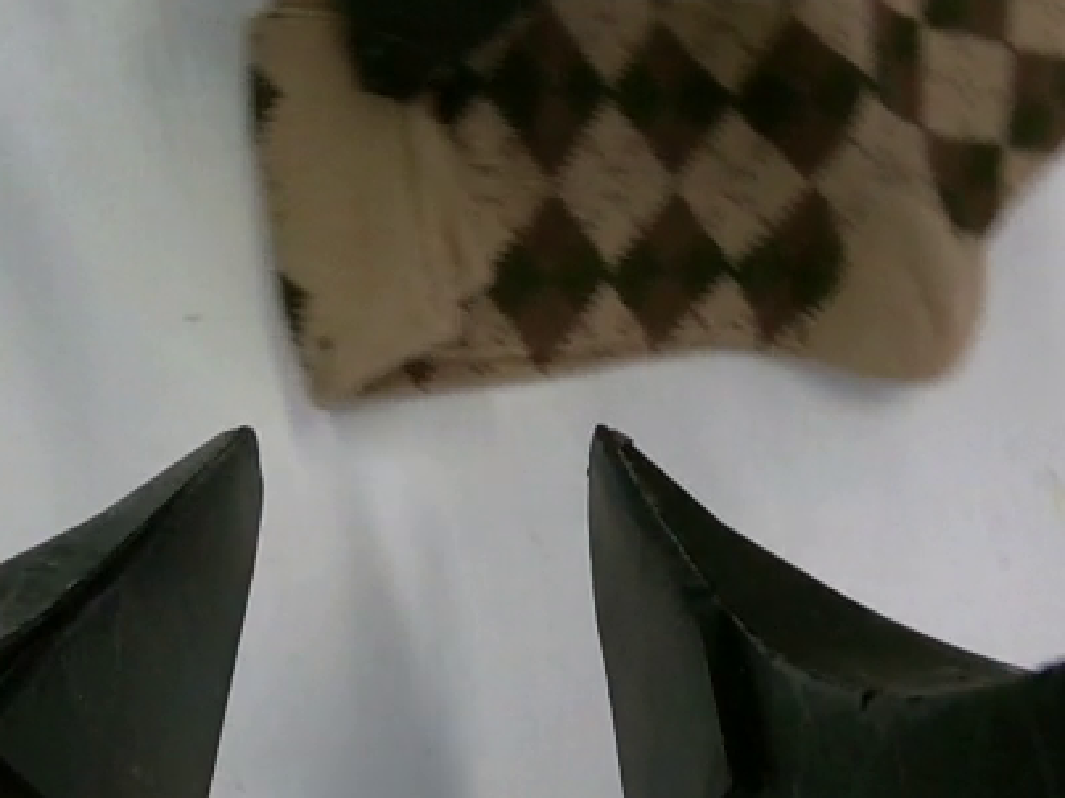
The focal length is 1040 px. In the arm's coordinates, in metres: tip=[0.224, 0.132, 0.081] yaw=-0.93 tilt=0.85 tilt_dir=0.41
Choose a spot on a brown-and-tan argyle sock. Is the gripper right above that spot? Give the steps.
Brown-and-tan argyle sock: pixel (656, 175)
Going straight down, the gripper lands at: (349, 400)
Gap right in the picture ≈ 0.065 m
Gap up in the picture ≈ 0.047 m
Picture right, in the arm's axes = (cos(yaw), sin(yaw)) = (cos(-0.93), sin(-0.93)) = (0.598, -0.802)
Picture up, in the arm's axes = (-sin(yaw), cos(yaw)) = (0.802, 0.598)
Move = gap right × picture right + gap up × picture up = 0.065 × (0.598, -0.802) + 0.047 × (0.802, 0.598) = (0.077, -0.024) m
Target = tip + move = (0.224, 0.132) + (0.077, -0.024) = (0.301, 0.108) m
Distance to move = √(0.077² + (-0.024)²) = 0.081 m
Lined up (within 0.02 m)? 0.081 ≥ 0.02, so no
